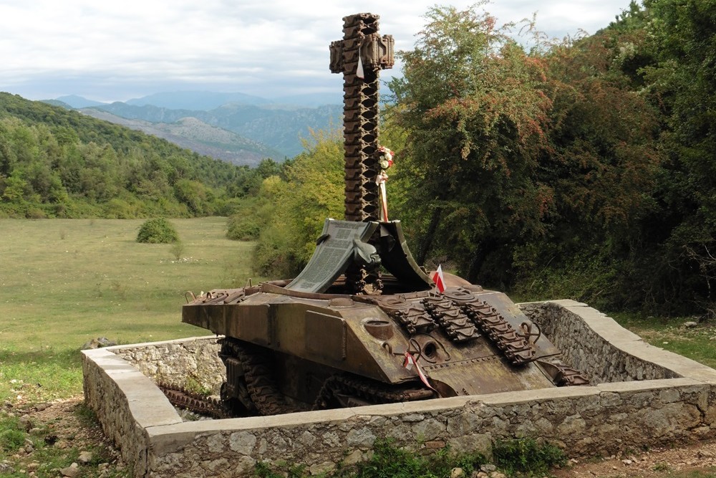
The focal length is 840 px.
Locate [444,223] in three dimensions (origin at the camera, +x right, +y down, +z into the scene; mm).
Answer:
(1883, -344, 18359)

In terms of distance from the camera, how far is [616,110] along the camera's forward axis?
18547 millimetres

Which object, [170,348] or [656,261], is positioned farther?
[656,261]

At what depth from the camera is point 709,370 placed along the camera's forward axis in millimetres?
7359

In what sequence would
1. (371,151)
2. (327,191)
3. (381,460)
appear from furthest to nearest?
(327,191) → (371,151) → (381,460)

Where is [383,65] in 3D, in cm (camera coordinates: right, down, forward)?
(27, -184, 891)

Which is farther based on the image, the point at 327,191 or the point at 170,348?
the point at 327,191

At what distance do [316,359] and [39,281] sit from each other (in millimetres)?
23540

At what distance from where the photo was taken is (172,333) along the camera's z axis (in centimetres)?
1862

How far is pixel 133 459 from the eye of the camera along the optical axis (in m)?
6.73

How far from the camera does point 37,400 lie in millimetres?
10586

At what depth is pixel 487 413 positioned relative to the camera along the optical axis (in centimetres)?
637

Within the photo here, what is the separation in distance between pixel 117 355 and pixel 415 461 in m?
5.39

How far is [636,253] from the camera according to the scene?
56.5 ft

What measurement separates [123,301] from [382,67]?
18520 mm

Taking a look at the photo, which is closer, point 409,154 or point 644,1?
point 409,154

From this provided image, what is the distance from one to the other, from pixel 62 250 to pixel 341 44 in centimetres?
2963

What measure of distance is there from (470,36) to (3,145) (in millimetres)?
38923

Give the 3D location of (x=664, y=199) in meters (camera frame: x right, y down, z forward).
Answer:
(5.81, -0.75, 15.93)

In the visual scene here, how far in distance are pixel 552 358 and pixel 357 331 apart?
2090mm

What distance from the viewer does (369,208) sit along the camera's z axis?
29.6 ft

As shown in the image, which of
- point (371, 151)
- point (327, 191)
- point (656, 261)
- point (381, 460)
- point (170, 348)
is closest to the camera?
point (381, 460)

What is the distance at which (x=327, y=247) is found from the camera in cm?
880
